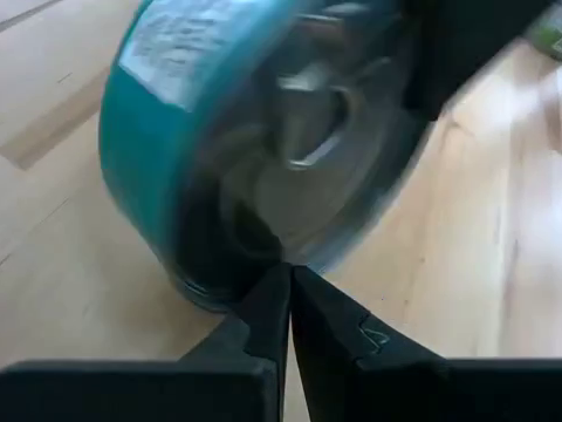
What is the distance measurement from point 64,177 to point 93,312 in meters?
0.04

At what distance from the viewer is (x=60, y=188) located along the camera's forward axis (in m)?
0.10

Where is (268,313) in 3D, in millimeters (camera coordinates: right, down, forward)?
(-3, 20, 74)

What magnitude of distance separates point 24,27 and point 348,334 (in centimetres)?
13.2

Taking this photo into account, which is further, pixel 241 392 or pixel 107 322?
pixel 107 322

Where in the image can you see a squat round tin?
(262, 152)

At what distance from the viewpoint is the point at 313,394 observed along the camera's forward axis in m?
0.08

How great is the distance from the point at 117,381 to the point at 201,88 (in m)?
0.05

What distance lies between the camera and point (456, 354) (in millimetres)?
129

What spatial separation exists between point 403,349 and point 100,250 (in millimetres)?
76

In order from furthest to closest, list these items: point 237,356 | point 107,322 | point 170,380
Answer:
point 107,322 → point 237,356 → point 170,380

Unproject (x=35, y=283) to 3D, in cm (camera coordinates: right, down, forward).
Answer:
(-5.8, 1.7, 8.5)

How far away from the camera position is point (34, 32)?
0.380 ft

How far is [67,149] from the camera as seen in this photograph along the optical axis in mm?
104

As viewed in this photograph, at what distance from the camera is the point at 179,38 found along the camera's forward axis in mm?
70

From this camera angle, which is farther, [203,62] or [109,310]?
[109,310]

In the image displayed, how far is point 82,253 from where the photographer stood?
0.09 m

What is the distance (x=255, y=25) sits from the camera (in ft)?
0.22
